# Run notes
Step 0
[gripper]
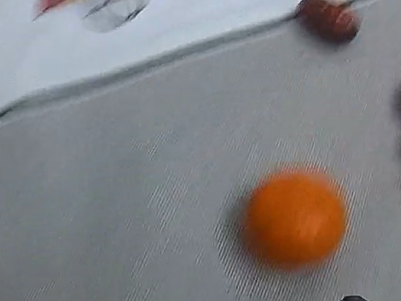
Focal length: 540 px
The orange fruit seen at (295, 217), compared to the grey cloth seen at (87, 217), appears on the right side in the image.
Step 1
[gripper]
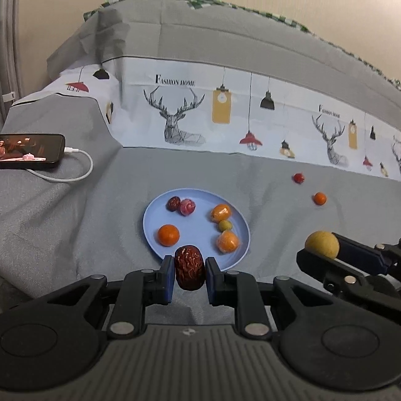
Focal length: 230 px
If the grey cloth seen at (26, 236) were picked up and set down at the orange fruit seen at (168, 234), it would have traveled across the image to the right.
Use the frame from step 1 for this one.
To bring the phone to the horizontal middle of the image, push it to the right.
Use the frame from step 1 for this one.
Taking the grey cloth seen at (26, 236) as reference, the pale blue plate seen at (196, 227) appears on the right side in the photo.
